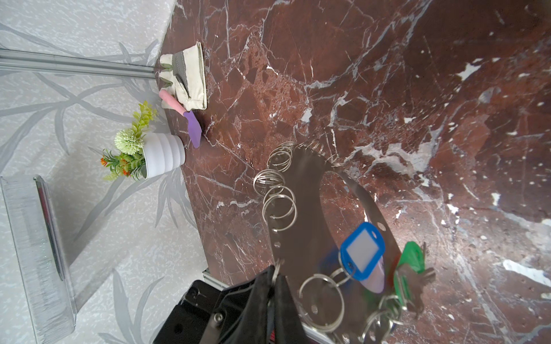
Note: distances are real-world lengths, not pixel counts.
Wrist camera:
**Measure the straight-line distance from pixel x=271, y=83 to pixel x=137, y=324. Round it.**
76 centimetres

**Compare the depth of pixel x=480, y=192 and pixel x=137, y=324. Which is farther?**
pixel x=137, y=324

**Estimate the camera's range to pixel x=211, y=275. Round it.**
68 centimetres

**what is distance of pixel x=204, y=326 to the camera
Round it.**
15 centimetres

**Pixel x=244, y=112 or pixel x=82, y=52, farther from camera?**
pixel x=82, y=52

